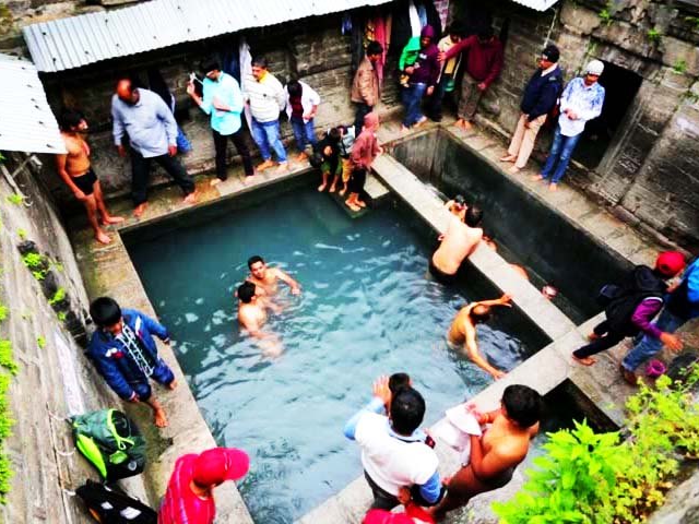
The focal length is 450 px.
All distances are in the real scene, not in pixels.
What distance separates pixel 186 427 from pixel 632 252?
7.33 m

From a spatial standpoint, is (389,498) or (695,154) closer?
(389,498)

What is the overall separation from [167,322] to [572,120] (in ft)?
24.8

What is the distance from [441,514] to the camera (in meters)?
4.77

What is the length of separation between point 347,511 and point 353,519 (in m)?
0.09

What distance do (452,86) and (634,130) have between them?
12.4ft

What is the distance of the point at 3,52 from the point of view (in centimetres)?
605

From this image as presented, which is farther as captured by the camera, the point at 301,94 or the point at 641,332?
the point at 301,94

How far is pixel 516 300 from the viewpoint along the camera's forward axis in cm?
676

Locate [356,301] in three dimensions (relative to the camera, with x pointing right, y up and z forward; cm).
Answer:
(11, -66, 745)

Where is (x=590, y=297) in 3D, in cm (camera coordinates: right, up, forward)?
(420, -62, 799)

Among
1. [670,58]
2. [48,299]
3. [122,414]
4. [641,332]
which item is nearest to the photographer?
[122,414]

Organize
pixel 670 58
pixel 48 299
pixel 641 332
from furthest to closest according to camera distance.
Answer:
pixel 670 58 → pixel 641 332 → pixel 48 299

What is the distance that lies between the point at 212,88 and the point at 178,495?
623cm

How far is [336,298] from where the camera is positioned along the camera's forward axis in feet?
24.5

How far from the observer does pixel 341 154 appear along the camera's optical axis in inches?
328

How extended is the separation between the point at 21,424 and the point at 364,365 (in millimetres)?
4539

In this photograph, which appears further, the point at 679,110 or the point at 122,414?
the point at 679,110

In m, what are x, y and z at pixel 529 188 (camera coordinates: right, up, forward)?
(3.42, 1.41, 8.70)

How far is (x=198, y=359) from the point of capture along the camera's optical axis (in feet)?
21.8

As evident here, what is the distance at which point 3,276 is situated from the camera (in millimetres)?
3495

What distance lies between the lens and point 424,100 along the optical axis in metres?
10.3

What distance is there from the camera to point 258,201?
8927 mm
